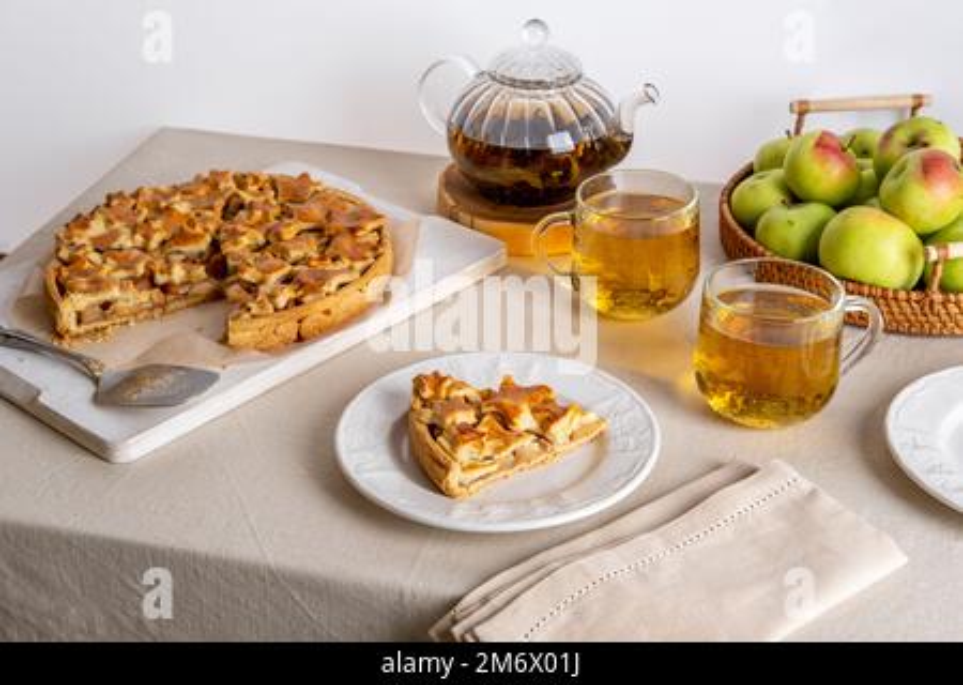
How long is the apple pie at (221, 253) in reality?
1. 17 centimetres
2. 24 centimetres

2. 24 centimetres

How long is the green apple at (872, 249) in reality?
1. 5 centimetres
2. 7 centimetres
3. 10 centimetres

2. 7 centimetres

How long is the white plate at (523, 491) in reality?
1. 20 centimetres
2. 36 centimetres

1. 20 centimetres

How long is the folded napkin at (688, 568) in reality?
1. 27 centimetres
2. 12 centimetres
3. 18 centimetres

1. 27 centimetres

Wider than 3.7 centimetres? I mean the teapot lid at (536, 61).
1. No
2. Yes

2. Yes

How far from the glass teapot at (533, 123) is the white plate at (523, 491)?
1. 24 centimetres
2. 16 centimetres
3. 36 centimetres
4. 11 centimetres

3. 36 centimetres

